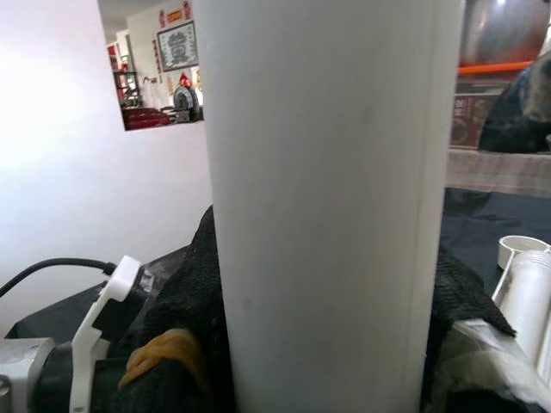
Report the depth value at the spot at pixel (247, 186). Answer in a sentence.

Looking through the camera, the spot at pixel (247, 186) is about 5.9 cm away.

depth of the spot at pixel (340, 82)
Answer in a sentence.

Relative to the camera, the spot at pixel (340, 82) sits at a depth of 5.1 cm.

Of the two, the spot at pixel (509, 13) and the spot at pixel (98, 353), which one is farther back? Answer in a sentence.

Out of the spot at pixel (509, 13) and the spot at pixel (98, 353), the one further from the camera is the spot at pixel (509, 13).

